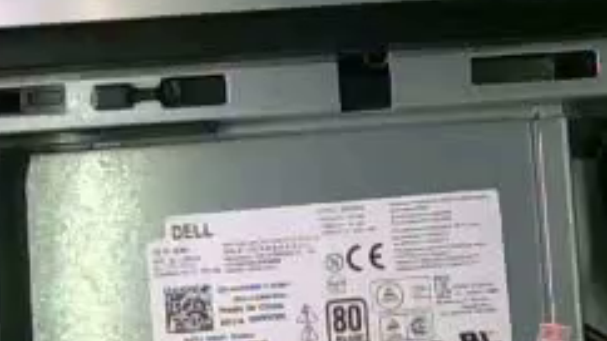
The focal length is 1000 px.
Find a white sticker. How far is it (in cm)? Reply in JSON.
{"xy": [347, 299], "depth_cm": 21.6}
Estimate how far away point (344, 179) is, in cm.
21.7
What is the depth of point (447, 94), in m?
0.210
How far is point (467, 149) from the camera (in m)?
0.218
